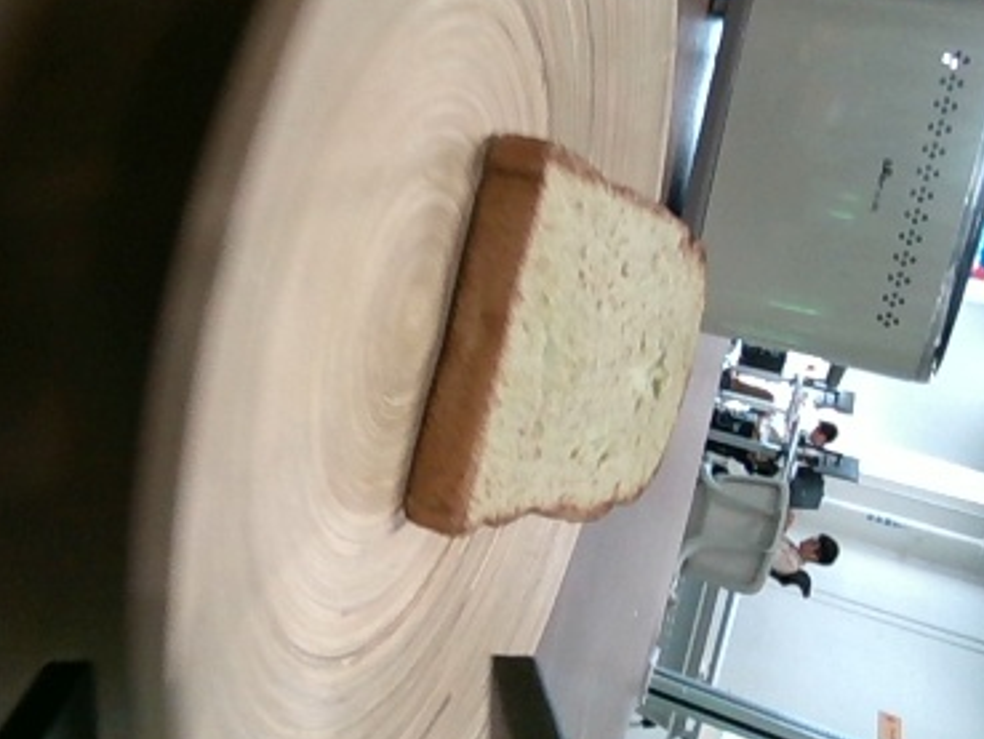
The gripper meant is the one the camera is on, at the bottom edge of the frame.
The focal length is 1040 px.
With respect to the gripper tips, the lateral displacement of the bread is 72 millimeters right.
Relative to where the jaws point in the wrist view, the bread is 41 millimeters up.
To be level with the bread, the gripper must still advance 147 millimeters.
